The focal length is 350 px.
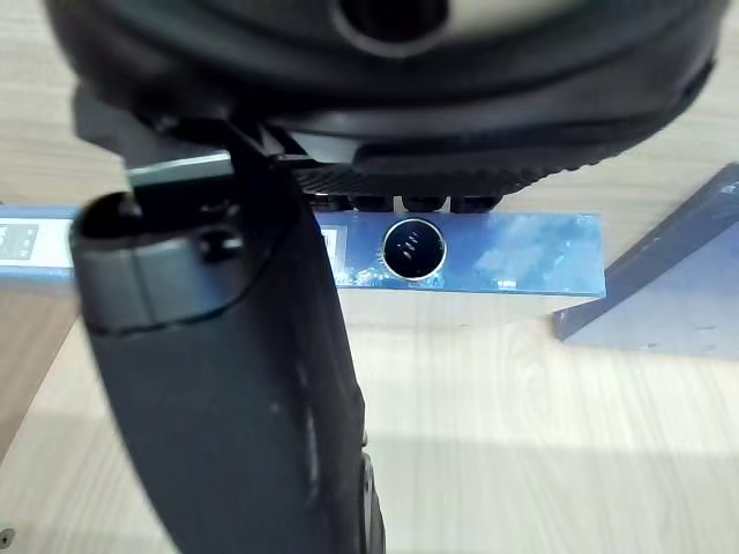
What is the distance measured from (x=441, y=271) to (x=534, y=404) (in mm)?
244

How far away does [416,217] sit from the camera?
0.124 meters

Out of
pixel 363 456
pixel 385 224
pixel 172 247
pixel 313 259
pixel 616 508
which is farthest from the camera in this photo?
pixel 616 508

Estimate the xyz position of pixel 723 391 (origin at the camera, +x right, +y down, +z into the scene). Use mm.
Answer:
(326, 100, 322)

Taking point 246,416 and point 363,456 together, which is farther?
point 363,456

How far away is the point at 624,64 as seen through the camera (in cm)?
4.6

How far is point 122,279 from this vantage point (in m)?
0.046

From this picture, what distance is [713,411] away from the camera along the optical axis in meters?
0.314

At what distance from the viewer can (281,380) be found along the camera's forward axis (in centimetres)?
5.5

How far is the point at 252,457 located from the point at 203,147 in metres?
0.047

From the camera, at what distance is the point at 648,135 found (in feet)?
0.189

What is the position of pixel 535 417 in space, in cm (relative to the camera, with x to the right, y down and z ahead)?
(13.8, 11.5, 30.5)

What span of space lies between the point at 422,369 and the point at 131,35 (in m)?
0.304

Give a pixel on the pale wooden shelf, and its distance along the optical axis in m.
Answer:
(519, 391), 0.313 m

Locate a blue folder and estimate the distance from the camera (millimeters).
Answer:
(485,248), 126 millimeters

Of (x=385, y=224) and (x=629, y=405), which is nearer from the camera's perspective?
(x=385, y=224)

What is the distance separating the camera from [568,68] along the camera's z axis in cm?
4.5

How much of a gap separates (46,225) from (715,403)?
0.502 metres

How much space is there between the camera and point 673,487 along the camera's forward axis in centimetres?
28.4
